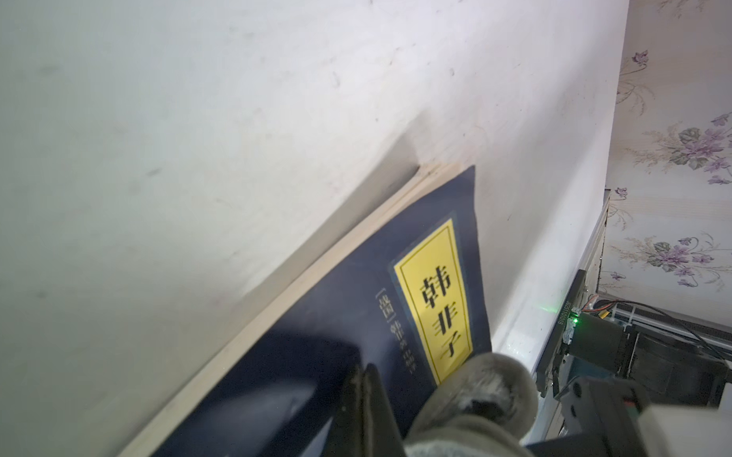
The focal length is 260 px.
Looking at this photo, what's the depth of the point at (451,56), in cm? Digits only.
10.9
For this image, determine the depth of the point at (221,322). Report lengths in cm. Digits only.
6.8
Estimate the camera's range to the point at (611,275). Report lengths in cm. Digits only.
65.2
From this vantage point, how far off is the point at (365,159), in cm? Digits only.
8.7
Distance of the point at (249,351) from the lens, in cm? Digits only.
7.1
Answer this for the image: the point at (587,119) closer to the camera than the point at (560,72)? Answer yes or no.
No.
